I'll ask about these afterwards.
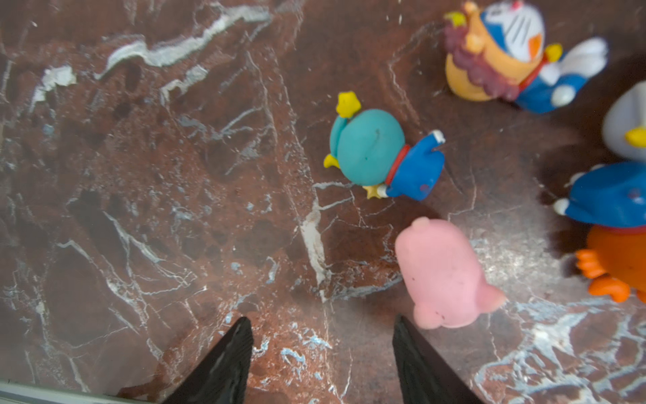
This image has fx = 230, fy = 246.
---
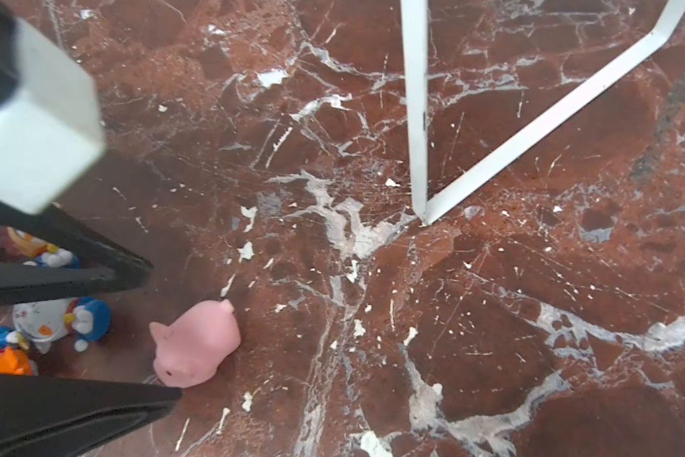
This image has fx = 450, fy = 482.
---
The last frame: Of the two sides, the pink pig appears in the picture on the left.
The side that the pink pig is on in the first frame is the right.
